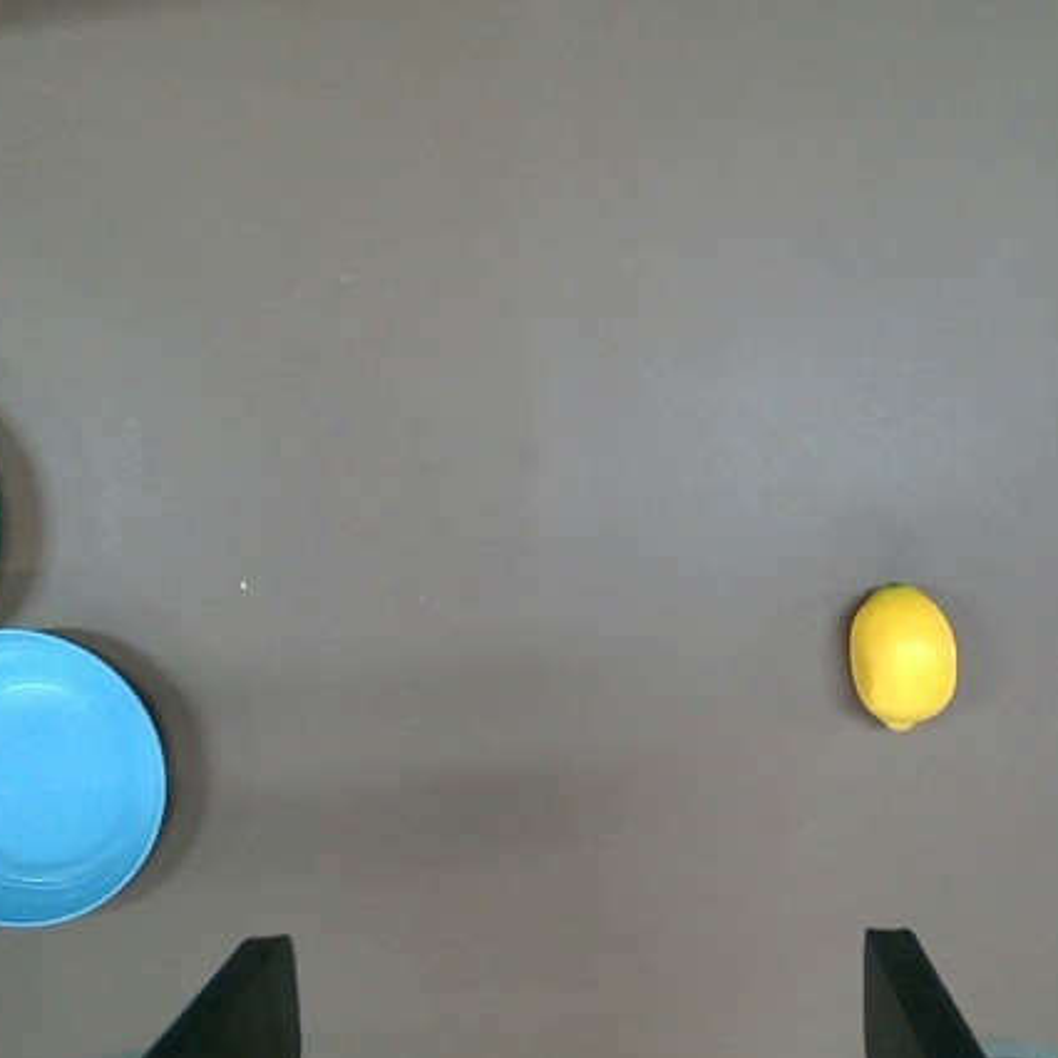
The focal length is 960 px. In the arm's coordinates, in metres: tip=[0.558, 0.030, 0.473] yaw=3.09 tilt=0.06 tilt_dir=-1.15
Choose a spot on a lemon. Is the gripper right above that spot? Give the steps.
Lemon: pixel (900, 639)
Where the gripper would land: (641, 647)
Gap right in the image ~ 0.157 m
Gap up in the image ~ 0.009 m
Image right, in the arm's axes = (cos(yaw), sin(yaw)) = (cos(3.09), sin(3.09)) = (-0.999, 0.052)
Image up, in the arm's axes = (-sin(yaw), cos(yaw)) = (-0.052, -0.999)
Move = gap right * image right + gap up * image up = 0.157 * (-0.999, 0.052) + 0.009 * (-0.052, -0.999) = (-0.157, -0.001) m
Target = tip + move = (0.558, 0.030) + (-0.157, -0.001) = (0.401, 0.029) m
Length of the move = sqrt((-0.157)**2 + (-0.001)**2) = 0.157 m
Lined up (within 0.02 m)? 0.157 >= 0.02, so no
